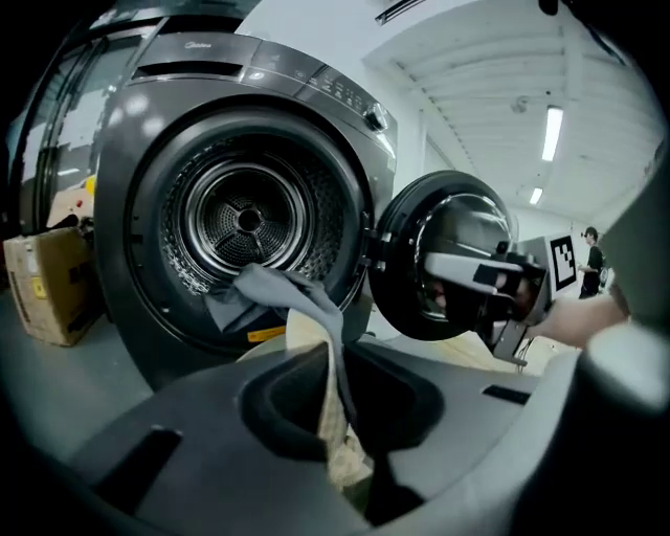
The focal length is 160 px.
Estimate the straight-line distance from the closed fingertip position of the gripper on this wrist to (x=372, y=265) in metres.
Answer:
0.270

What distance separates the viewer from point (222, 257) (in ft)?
1.910

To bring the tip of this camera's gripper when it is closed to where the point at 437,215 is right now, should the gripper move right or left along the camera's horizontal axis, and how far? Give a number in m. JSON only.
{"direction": "right", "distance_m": 0.208}

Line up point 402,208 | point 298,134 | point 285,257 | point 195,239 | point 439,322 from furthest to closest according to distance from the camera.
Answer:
point 285,257, point 195,239, point 439,322, point 402,208, point 298,134

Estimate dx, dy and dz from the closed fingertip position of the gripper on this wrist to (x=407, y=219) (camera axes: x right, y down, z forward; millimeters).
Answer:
(147, -156, 202)

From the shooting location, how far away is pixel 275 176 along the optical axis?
594mm

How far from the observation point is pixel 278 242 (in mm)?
709

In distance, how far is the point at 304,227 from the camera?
2.397ft

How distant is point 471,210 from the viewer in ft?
0.926

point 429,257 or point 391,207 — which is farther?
point 391,207

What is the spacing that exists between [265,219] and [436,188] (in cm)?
63.6

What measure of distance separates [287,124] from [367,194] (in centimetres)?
21.4

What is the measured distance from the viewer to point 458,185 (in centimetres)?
28.6

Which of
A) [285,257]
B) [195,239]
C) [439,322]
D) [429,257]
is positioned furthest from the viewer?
[285,257]

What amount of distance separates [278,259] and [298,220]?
20.6 cm

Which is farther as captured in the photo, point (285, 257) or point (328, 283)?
point (285, 257)

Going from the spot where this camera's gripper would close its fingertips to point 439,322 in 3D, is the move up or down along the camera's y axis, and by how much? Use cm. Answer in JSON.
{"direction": "down", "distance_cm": 9.9}

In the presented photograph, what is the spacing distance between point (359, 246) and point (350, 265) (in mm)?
50

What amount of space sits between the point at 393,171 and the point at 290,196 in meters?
0.468

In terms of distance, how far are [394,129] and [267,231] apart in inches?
23.92

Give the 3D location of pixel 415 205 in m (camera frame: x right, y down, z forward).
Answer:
(0.171, -0.132, 0.305)

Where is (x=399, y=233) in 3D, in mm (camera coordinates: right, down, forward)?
(137, -71, 321)

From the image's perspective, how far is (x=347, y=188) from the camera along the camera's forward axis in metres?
0.307

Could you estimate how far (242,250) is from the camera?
0.625 m

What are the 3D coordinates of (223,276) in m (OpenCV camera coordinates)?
(-0.466, 0.041, 0.577)

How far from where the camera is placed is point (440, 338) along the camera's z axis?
398 millimetres

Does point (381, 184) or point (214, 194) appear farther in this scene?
point (214, 194)
